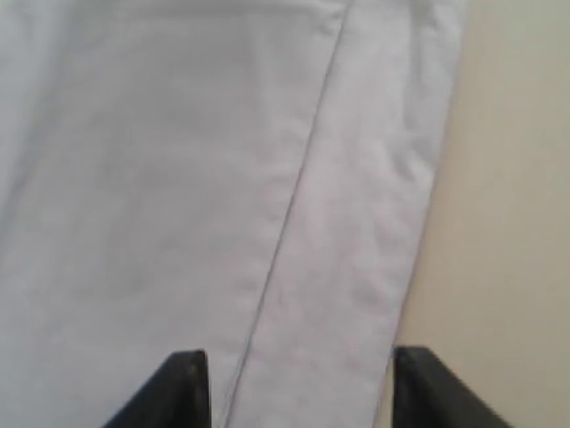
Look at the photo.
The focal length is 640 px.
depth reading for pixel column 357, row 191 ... 0.22 m
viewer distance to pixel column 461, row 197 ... 0.21 m
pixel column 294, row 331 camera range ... 0.23 m
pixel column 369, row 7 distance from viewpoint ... 0.22 m
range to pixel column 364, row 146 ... 0.22 m
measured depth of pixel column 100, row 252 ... 0.25 m
